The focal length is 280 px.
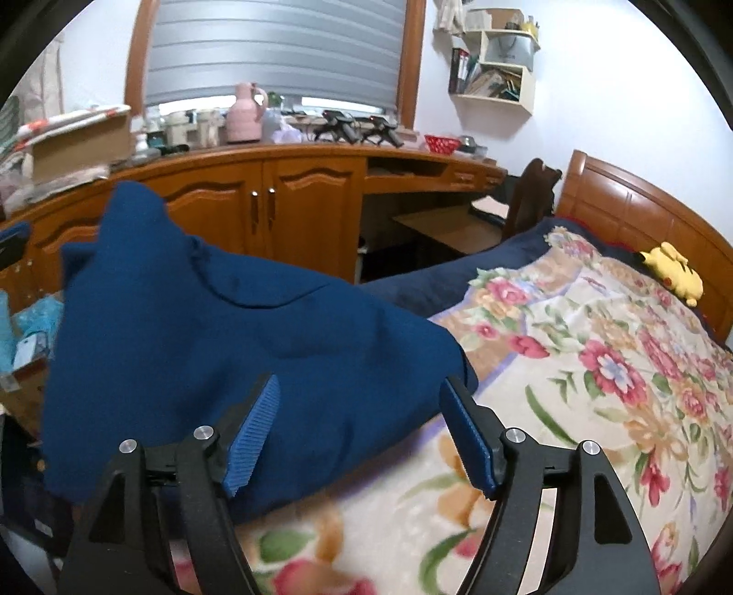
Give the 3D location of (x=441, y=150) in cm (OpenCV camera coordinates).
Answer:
(48.2, -88.1, 140.7)

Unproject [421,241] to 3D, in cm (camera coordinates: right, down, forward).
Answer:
(26.2, -25.4, 112.8)

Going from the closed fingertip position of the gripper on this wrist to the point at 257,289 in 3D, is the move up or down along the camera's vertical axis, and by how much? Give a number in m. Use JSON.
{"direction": "up", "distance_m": 0.048}

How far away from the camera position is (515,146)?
1473mm

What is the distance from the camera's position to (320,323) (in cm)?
22.7

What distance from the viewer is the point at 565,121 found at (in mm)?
1114

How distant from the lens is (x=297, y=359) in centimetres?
20.3

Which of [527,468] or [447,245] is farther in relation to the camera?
[447,245]

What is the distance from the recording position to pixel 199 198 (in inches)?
24.89

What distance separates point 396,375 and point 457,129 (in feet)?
6.933

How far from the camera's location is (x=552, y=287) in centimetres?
66.0

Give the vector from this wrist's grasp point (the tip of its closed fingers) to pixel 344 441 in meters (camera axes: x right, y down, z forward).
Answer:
(-0.009, 0.046, 0.024)

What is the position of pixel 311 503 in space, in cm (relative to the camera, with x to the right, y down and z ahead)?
(-4.3, 18.8, 21.4)

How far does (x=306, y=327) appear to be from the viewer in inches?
8.77

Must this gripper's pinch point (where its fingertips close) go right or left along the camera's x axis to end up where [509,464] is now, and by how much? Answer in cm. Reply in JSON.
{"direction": "right", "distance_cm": 4.2}

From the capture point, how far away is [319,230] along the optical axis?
94.1 cm

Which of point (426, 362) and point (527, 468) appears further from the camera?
point (426, 362)

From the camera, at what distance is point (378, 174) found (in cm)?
100.9

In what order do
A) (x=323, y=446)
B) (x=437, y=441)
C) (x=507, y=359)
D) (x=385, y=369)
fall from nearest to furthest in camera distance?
(x=323, y=446) → (x=385, y=369) → (x=437, y=441) → (x=507, y=359)

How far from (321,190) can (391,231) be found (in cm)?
58.6

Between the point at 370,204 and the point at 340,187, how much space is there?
0.337 m

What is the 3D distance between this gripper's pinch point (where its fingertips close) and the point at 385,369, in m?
0.066

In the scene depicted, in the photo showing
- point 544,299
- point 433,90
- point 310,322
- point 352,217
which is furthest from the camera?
point 433,90

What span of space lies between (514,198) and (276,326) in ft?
3.482

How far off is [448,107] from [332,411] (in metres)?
2.065

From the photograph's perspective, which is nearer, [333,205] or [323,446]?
[323,446]

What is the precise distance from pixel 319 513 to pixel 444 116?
82.34 inches
